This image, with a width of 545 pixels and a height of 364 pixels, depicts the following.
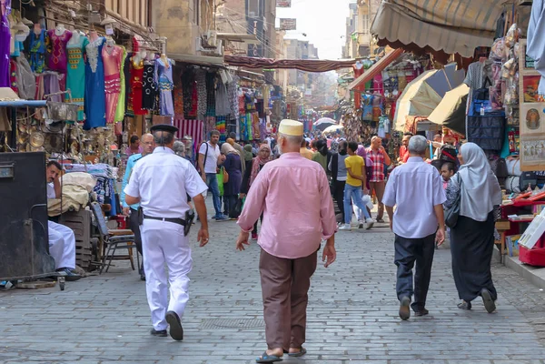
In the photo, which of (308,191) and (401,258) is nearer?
(308,191)

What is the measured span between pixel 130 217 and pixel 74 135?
597 centimetres

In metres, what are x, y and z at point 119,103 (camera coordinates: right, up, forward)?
(-2.87, 1.47, 16.83)

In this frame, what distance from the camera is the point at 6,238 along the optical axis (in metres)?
9.73

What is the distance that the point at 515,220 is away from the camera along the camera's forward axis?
11.7 metres

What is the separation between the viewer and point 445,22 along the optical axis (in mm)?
13719

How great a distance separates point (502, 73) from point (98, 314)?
6.39 m

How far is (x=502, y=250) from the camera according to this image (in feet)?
39.1

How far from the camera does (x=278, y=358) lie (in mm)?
6230

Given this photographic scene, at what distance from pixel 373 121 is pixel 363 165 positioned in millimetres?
18439

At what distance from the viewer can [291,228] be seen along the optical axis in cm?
645

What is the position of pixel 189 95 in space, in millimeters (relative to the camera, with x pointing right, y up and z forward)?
(-2534, 2644, 27375)

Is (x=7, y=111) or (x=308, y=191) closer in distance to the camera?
(x=308, y=191)

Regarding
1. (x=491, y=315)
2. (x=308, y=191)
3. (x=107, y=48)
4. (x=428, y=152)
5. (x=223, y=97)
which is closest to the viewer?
(x=308, y=191)

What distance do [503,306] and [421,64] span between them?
18177 millimetres

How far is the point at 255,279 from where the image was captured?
10.6 metres

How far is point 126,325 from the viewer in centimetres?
780

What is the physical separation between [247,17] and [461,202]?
72375 mm

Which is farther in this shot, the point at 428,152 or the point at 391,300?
the point at 428,152

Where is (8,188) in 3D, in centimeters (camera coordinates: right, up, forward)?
(-285, -7, 969)

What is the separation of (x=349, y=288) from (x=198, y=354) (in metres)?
3.52

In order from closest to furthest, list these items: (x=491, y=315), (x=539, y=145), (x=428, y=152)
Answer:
(x=491, y=315)
(x=539, y=145)
(x=428, y=152)

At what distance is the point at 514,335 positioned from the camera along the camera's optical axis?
7.24 meters
